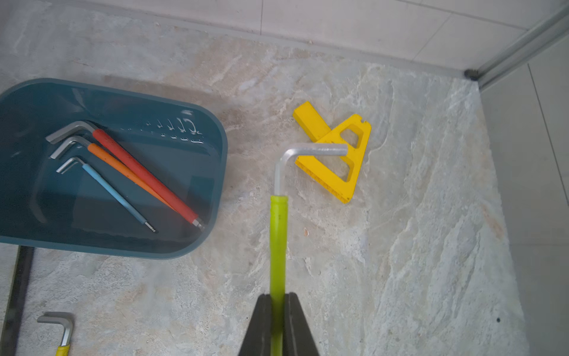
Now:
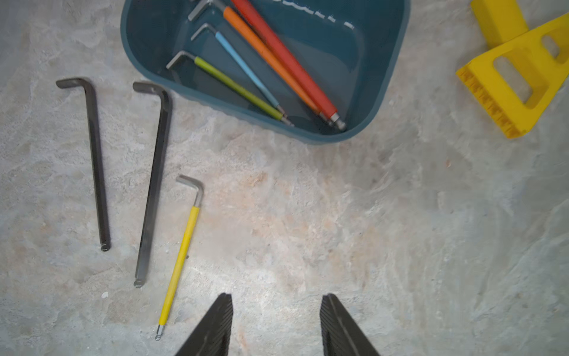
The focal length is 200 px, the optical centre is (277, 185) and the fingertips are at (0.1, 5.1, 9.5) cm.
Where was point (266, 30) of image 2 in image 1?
[126, 159]
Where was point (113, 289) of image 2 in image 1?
out of view
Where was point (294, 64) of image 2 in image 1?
[153, 183]
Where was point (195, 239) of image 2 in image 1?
out of view
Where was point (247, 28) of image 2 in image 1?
[110, 157]
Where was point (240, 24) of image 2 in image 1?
[104, 155]
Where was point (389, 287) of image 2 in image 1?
out of view
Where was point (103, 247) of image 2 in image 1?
out of view
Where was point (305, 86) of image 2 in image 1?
[166, 200]
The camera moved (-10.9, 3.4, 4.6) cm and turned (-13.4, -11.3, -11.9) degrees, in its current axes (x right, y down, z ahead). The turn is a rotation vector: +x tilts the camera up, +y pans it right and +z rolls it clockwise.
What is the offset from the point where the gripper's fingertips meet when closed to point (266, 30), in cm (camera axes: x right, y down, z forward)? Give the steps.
Match in image 1: (126, 159)
Lens distortion: small
With the camera's turn undone = (126, 159) rotated by (13.4, 11.3, 11.9) degrees = (185, 89)
Disparity in x = 185 − 266 = -81 px
Pixels from centre = 185 − 277 = -92 px
Depth = (focal length × move right − pixels from centre × move ahead) / disparity = (200 × (-10.9) − (-92) × 4.6) / (-81) = (-2180 − (-423.2)) / (-81) = -1756.8 / (-81) = 21.7 cm
Right of the camera ≈ -1.2 cm
Down from the camera ≈ -15.8 cm
From the fingertips = (right, down, depth) − fingertips = (-1.2, -15.8, 21.7) − (0.1, 5.1, 9.5) = (-1.3, -20.9, 12.2) cm
Between the fingers? no
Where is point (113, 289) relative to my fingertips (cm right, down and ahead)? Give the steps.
Match in image 1: out of view, so can't triangulate
Estimated depth ≈ 25.0 cm
Right of the camera ≈ -20.6 cm
Down from the camera ≈ 12.2 cm
From the fingertips = (right, down, depth) − fingertips = (-20.6, 12.2, 25.0) − (0.1, 5.1, 9.5) = (-20.7, 7.1, 15.5) cm
Between the fingers? no
